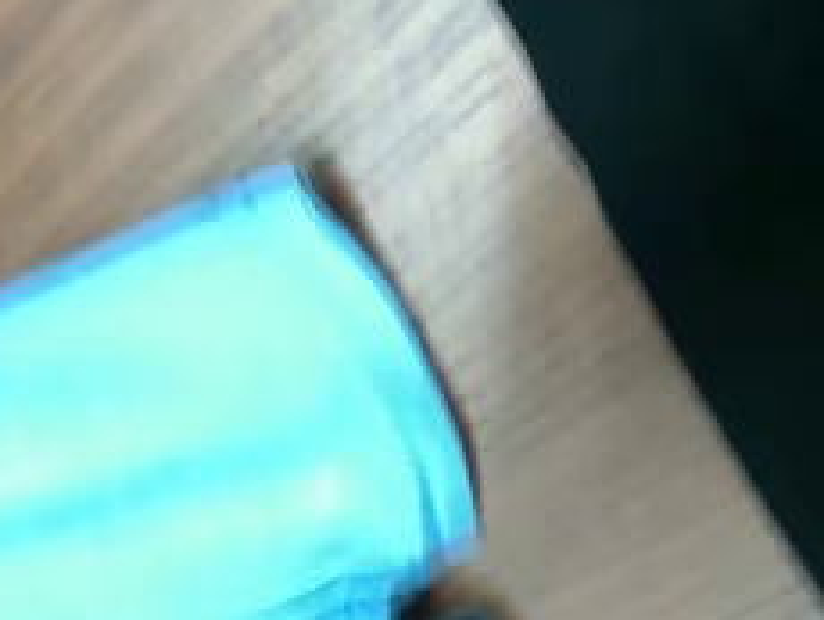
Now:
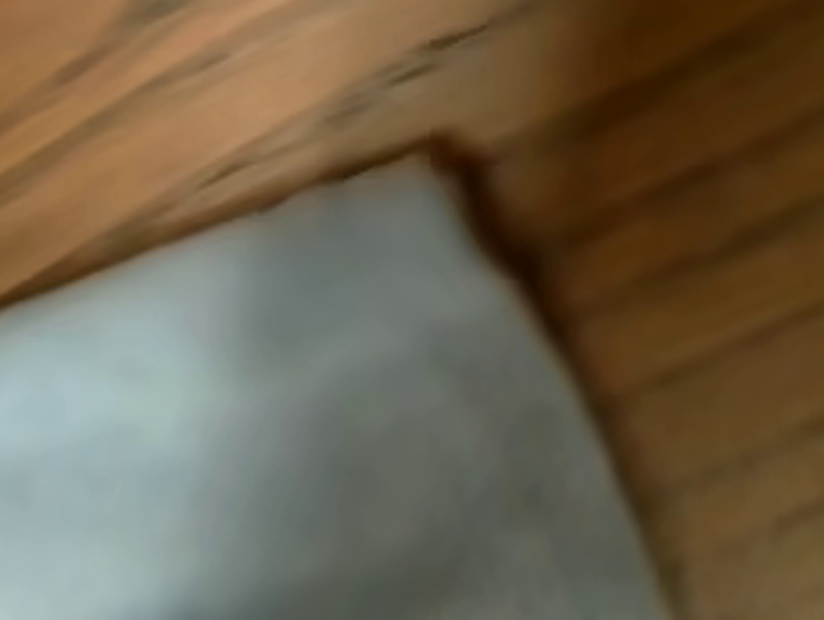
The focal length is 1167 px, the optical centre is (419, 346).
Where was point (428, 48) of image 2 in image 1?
[112, 77]
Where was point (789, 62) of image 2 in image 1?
[303, 33]
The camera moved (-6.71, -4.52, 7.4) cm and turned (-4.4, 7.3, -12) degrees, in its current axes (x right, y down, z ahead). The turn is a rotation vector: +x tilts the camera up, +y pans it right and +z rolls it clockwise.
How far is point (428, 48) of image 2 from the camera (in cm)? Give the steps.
Same point in image 1: (112, 77)
Lens distortion: small
Corrected for the turn = (112, 77) rotated by (4.4, -7.3, 12) degrees = (16, -110)
Shift in x = 16 − 428 = -412 px
Pixels from centre = 16 − 419 = -403 px
Depth = (focal length × move right − pixels from centre × move ahead) ÷ shift = (1167 × (-6.71) − (-403) × 7.4) ÷ (-412) = (-7830.57 − (-2982.2)) ÷ (-412) = -4848.37 ÷ (-412) = 11.8 cm
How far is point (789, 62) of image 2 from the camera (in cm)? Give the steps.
Same point in image 1: (303, 33)
Lens distortion: small
Corrected for the turn = (303, 33) rotated by (4.4, -7.3, 12) degrees = (227, -105)
Shift in x = 227 − 789 = -562 px
Pixels from centre = 227 − 419 = -192 px
Depth = (focal length × move right − pixels from centre × move ahead) ÷ shift = (1167 × (-6.71) − (-192) × 7.4) ÷ (-562) = (-7830.57 − (-1420.8)) ÷ (-562) = -6409.77 ÷ (-562) = 11.4 cm
